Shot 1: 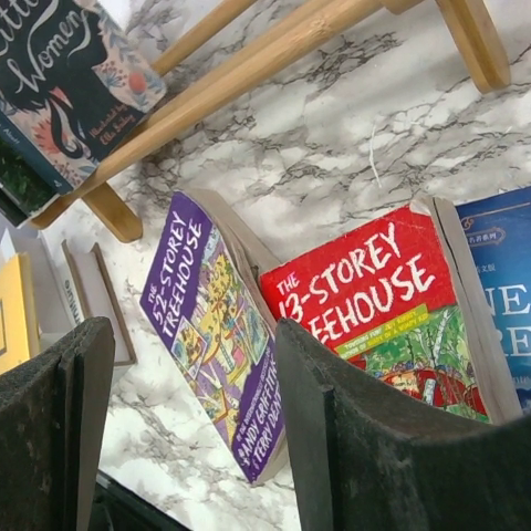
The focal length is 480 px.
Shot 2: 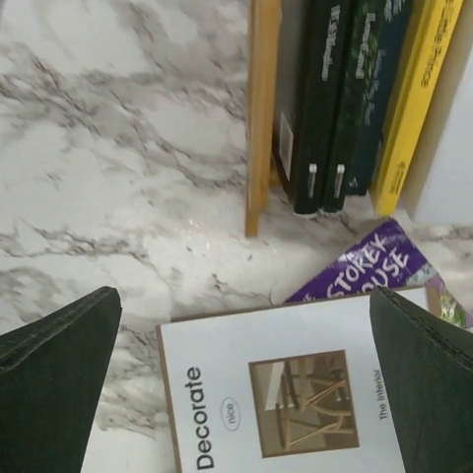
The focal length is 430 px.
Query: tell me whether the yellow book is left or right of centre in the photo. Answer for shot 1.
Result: left
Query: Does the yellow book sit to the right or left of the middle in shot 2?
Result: right
